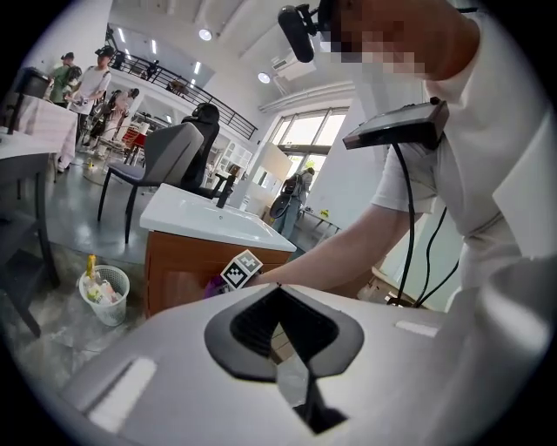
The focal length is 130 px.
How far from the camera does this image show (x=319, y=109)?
3.807m

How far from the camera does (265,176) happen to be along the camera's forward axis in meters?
3.472

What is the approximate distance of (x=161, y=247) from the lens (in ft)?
0.893

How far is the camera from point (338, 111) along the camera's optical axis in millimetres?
3283

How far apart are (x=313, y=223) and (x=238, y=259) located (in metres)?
2.513

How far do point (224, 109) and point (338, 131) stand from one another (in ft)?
15.321

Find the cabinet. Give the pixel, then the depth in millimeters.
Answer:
[188, 275], 354 millimeters

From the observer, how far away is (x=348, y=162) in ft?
8.588

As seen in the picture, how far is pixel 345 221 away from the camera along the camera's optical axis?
2489 mm

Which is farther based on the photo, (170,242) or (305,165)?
(305,165)

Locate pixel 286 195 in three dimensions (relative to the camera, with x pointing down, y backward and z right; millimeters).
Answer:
(-451, -2239, 165)

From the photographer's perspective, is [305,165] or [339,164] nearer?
[339,164]

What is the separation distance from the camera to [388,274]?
69.53 inches

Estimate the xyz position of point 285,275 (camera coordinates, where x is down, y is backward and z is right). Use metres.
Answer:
(0.128, -0.296, 0.020)

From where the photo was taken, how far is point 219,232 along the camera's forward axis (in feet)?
1.287

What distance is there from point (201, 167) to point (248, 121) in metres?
5.874

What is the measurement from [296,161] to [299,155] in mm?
236

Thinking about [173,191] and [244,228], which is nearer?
[173,191]
